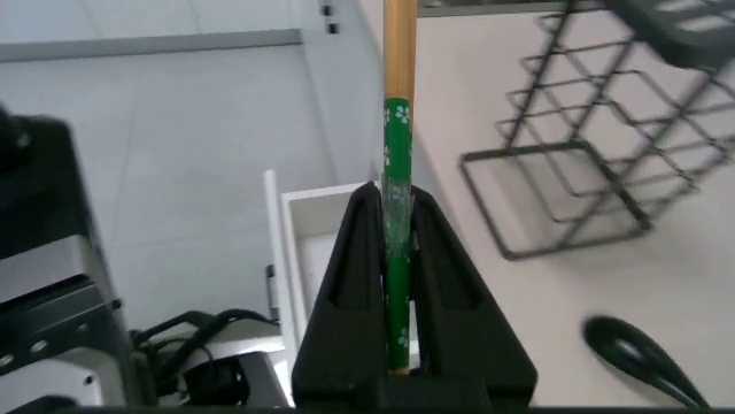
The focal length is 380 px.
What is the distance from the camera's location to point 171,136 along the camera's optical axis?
143.0 centimetres

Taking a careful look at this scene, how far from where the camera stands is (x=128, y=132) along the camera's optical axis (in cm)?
144.2

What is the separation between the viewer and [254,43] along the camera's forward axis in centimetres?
169.5

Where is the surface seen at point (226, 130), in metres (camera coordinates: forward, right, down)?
(1.439, -0.528, -0.294)

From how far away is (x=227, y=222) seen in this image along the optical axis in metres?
1.232

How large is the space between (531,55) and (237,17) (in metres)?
1.459

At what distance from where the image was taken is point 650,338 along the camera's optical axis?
270 mm

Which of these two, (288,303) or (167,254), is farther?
(167,254)

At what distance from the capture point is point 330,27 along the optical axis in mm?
945

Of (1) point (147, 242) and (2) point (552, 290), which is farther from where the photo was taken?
(1) point (147, 242)

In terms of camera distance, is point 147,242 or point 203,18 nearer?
point 147,242

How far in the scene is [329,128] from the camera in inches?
49.86

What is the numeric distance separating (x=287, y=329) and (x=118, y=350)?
22.5cm

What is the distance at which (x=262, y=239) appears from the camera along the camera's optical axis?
3.929ft

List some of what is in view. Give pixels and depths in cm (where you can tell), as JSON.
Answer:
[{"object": "chopstick", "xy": [400, 115]}, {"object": "spoon", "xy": [632, 352], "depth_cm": 26.6}, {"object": "rack", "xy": [574, 150], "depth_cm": 40.3}]

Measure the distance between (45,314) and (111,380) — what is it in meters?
0.095

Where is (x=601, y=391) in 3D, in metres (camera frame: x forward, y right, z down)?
(0.269, 0.173, 0.135)

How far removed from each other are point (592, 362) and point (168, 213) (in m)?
1.283
